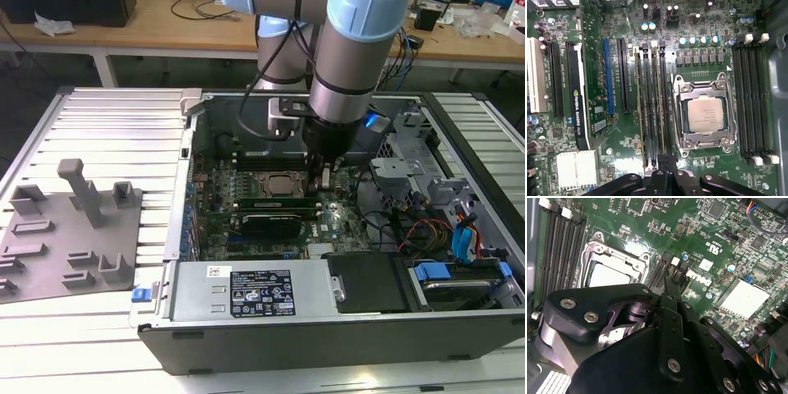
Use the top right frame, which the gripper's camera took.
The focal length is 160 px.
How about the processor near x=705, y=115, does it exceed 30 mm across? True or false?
true

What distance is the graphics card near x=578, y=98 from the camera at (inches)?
approximately 5.1 in

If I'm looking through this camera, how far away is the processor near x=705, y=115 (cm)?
approximately 19.8 cm

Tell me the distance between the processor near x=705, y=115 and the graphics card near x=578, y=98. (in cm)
approximately 14.2 cm

